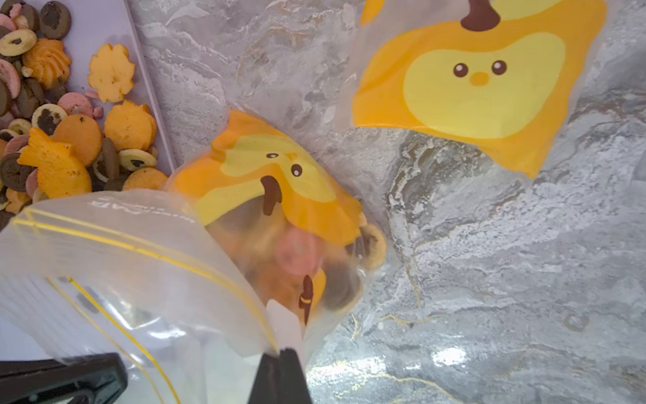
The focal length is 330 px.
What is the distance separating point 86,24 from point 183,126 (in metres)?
0.12

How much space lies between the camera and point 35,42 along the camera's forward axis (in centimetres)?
23.8

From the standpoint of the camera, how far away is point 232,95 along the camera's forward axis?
25.2 cm

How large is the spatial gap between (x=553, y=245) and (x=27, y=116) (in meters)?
0.42

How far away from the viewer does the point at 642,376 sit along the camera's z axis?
9.95 inches

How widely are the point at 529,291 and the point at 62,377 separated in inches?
10.94

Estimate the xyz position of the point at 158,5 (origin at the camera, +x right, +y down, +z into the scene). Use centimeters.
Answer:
(-13.7, -15.3, 24.9)

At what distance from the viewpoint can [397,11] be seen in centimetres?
19.8

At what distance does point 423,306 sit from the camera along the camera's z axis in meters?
0.26

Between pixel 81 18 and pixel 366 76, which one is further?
pixel 81 18

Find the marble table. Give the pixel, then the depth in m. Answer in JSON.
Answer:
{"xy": [515, 301], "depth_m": 0.253}

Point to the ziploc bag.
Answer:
(161,260)

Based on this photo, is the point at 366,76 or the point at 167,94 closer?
the point at 366,76

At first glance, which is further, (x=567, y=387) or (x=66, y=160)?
(x=567, y=387)

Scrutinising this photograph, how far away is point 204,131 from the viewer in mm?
255

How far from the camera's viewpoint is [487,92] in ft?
0.64

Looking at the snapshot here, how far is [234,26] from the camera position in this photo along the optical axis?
248 millimetres

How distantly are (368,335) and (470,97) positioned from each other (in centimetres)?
16.9

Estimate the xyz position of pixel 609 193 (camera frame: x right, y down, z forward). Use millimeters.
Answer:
(183, -6, 244)
